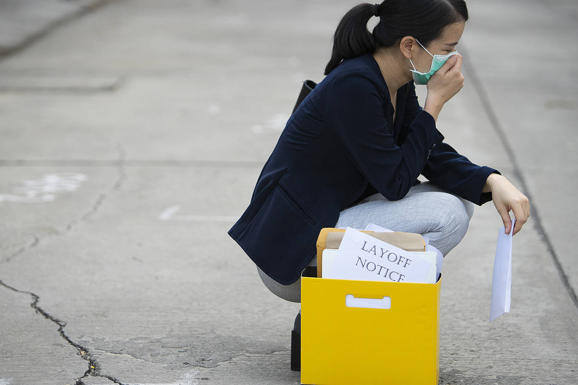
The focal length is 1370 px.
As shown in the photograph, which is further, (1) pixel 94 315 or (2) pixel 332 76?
(1) pixel 94 315

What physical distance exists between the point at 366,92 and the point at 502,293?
81 centimetres

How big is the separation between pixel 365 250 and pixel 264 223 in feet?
1.77

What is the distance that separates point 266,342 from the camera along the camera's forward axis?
5486 mm

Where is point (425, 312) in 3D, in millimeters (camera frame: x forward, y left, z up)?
(4312, -431, -378)

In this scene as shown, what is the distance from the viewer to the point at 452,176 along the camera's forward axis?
5228 millimetres

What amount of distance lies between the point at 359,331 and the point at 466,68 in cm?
1237

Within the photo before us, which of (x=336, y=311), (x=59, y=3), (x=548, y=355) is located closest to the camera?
(x=336, y=311)

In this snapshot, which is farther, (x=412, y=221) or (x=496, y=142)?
(x=496, y=142)

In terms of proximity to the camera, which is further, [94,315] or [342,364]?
[94,315]

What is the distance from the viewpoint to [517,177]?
956 centimetres

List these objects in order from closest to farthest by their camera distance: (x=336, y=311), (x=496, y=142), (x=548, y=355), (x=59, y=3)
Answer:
(x=336, y=311) → (x=548, y=355) → (x=496, y=142) → (x=59, y=3)

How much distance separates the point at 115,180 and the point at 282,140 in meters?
4.53

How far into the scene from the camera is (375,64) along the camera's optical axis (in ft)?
15.5

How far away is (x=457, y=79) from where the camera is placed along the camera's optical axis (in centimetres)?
483

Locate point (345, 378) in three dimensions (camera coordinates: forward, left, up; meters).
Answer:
(4.60, -0.19, -0.62)

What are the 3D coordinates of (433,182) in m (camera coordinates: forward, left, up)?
(5.37, -0.56, 0.04)

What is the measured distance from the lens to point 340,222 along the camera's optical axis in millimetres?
4878

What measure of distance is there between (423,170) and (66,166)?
4850 millimetres

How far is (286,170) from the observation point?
4773mm

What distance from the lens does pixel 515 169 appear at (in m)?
9.90

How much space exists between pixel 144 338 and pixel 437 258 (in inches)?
59.1

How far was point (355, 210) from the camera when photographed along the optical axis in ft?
16.2
